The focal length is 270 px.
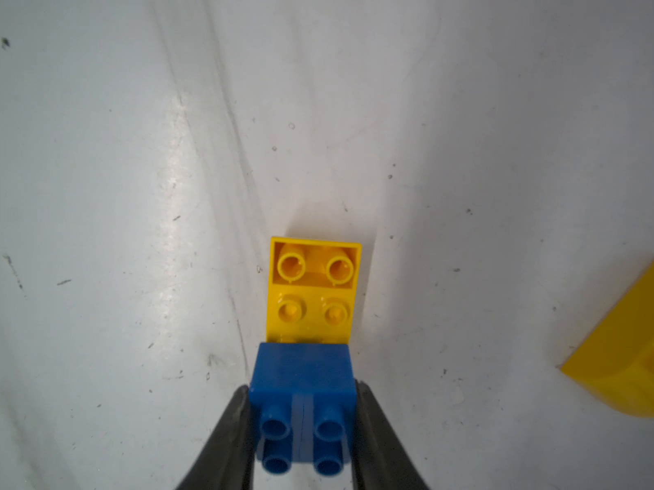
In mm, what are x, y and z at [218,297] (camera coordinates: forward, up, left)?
(114, -21, 47)

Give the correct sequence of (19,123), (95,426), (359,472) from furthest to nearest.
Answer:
(95,426) > (19,123) > (359,472)

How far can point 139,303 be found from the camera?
110 mm

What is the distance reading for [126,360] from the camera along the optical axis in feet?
0.373

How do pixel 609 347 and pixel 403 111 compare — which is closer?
pixel 403 111

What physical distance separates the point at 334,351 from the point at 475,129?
0.322 ft

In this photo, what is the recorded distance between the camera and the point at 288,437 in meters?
0.079

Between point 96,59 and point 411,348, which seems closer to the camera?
point 96,59

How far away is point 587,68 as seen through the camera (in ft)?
0.387

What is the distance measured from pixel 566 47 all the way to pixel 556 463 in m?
0.181

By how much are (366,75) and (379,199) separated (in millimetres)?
44

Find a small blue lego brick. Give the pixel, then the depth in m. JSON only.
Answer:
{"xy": [304, 377], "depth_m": 0.080}

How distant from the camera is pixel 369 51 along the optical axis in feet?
0.346

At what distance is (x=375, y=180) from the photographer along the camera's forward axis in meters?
0.115

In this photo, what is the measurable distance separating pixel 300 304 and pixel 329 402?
0.105 feet

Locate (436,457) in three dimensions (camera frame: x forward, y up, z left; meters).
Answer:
(0.144, -0.099, -0.054)

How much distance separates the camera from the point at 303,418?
0.078 meters

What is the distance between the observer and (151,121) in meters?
0.099

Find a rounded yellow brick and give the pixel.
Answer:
(649, 352)
